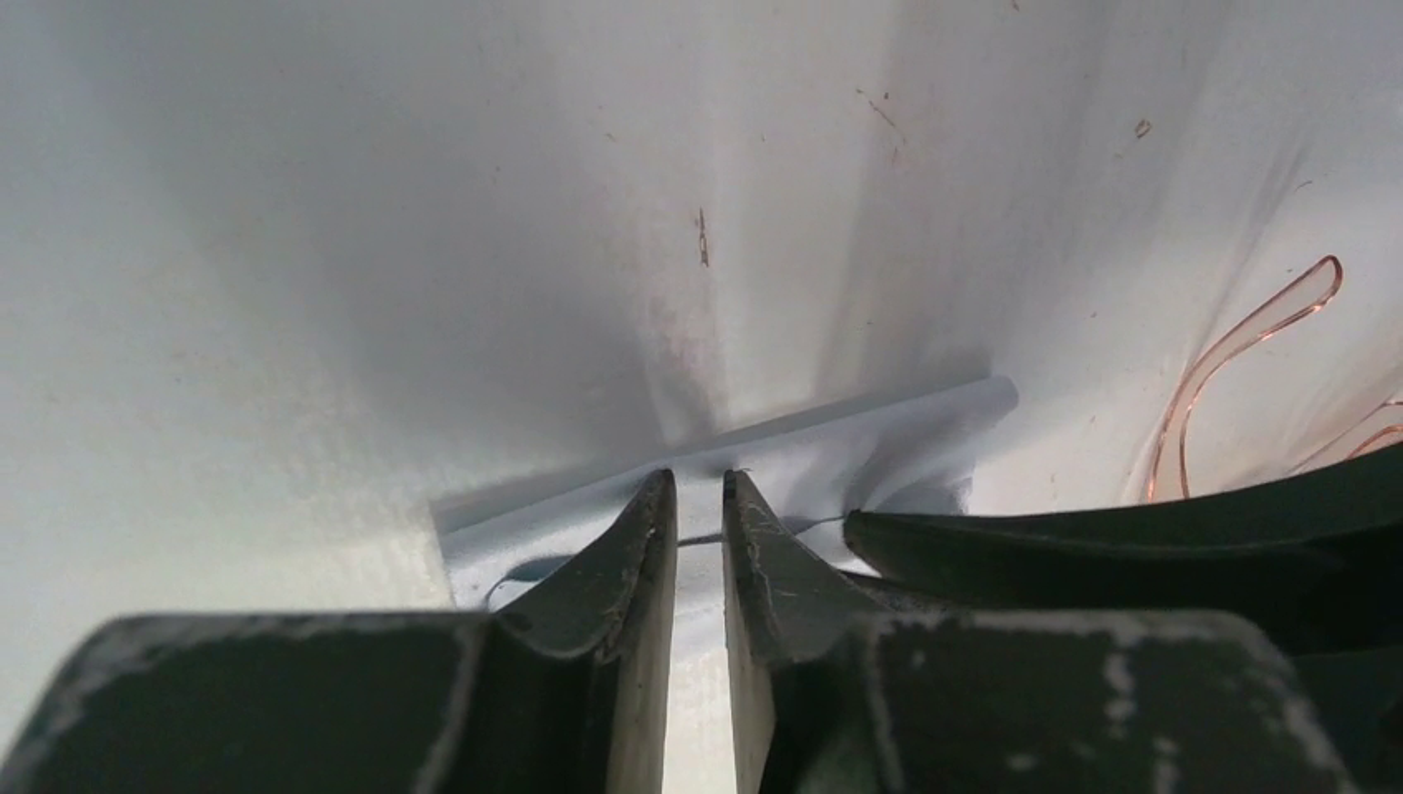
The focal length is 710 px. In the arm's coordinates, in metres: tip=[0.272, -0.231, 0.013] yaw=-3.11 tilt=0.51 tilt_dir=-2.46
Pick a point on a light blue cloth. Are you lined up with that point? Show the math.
Light blue cloth: at (828, 439)
Going straight down, the gripper lands at: (688, 470)
Gap right in the image ≈ 0.034 m
Gap up in the image ≈ 0.000 m
Image right, in the arm's axes = (cos(yaw), sin(yaw)) = (cos(-3.11), sin(-3.11)) = (-1.000, -0.032)
Image up, in the arm's axes = (-sin(yaw), cos(yaw)) = (0.032, -1.000)
Move = gap right * image right + gap up * image up = 0.034 * (-1.000, -0.032) + 0.000 * (0.032, -1.000) = (-0.034, -0.001) m
New position = tip + move = (0.272, -0.231) + (-0.034, -0.001) = (0.238, -0.232) m
Length of the move = sqrt((-0.034)^2 + (-0.001)^2) = 0.034 m
Lined up (within 0.02 m)? 0.034 >= 0.02, so no
